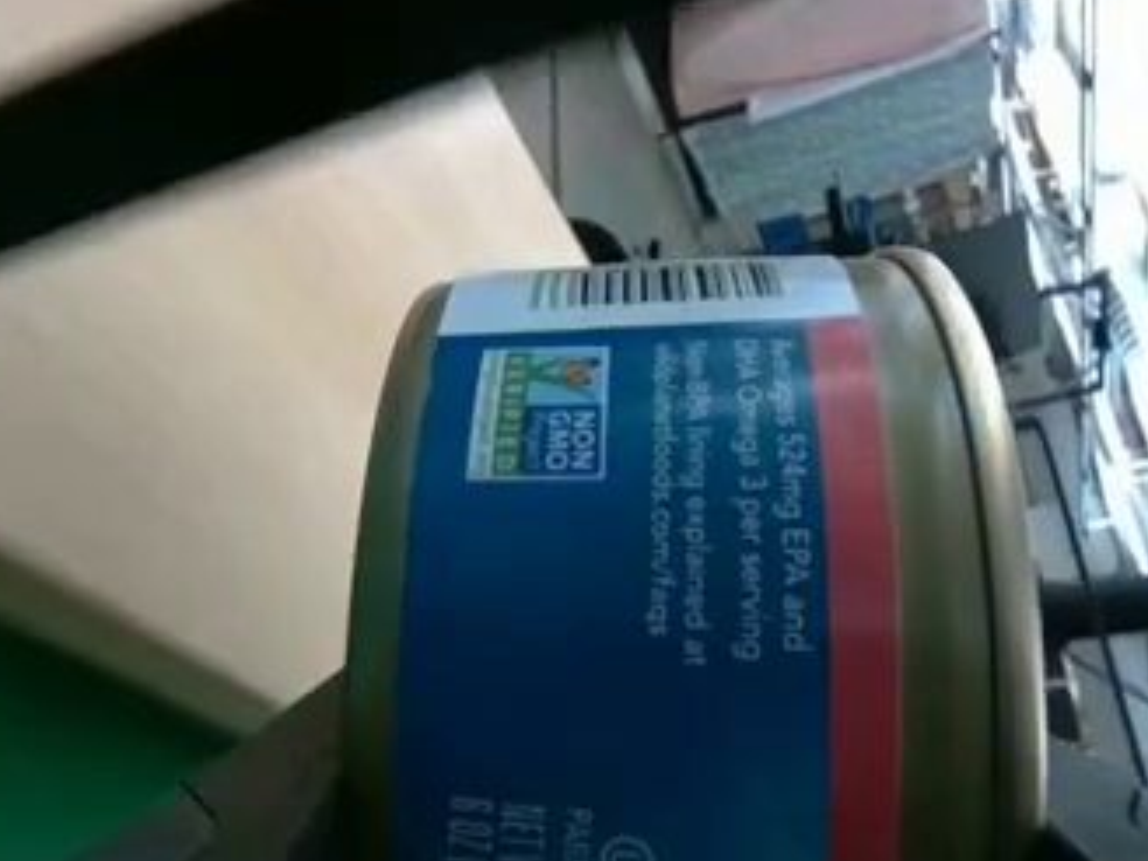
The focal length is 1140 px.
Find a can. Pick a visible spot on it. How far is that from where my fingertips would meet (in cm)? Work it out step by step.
Where the fingertips would meet: at (626, 692), depth ≈ 11.0 cm
Can: at (694, 747), depth ≈ 7.2 cm
Forward = object depth - fingertip depth = 7.2 - 11.0 = -3.8 cm
Right of the fingertips ≈ 0.1 cm
Down from the fingertips ≈ -0.3 cm
Distance = √(forward² + right² + down²) = √((-3.8)² + 0.1² + (-0.3)²) = 3.8 cm
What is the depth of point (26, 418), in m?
0.119
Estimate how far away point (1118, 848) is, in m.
0.066
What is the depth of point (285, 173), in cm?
18.4
